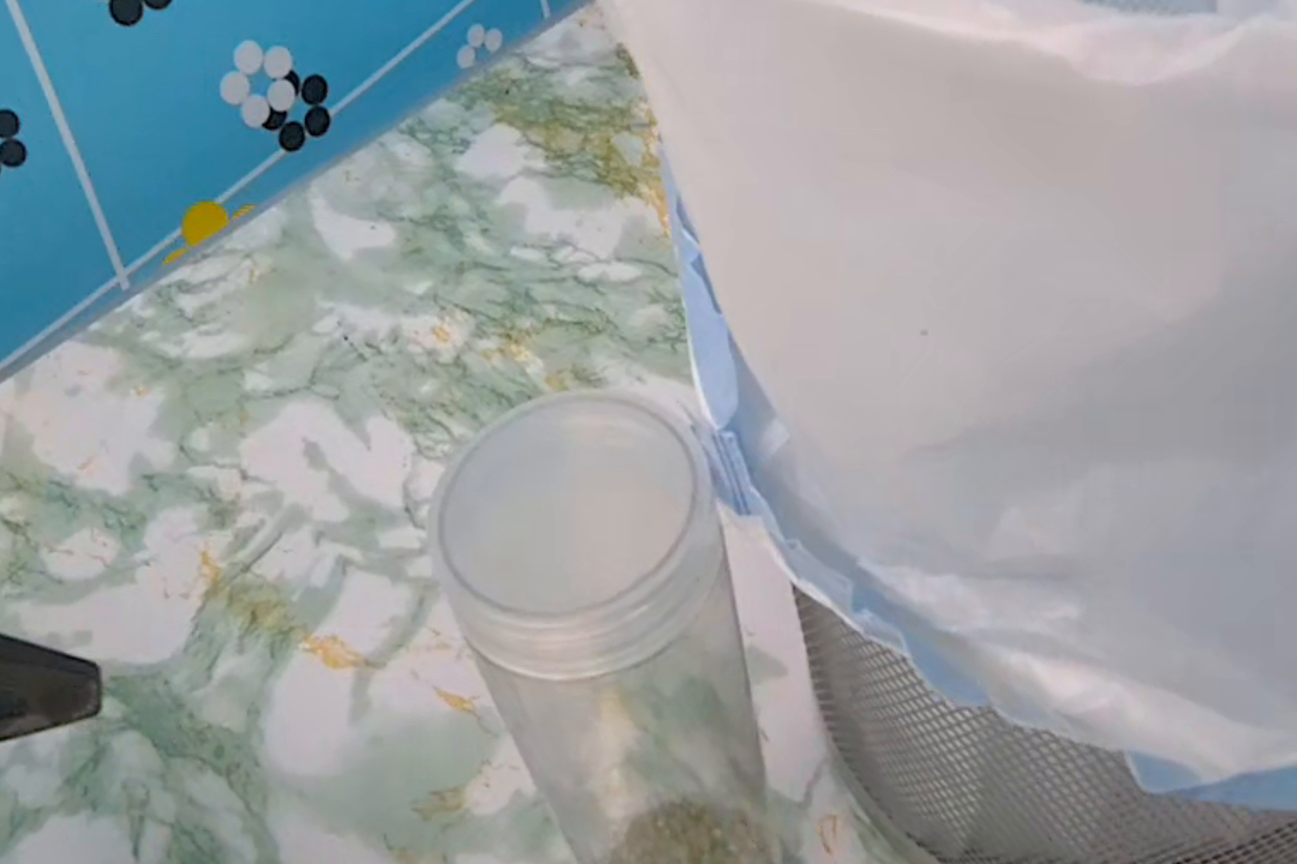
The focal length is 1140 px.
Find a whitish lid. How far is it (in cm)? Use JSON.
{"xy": [579, 532], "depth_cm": 21.3}
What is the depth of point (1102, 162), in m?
0.124
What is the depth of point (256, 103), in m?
0.668
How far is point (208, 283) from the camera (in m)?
0.579
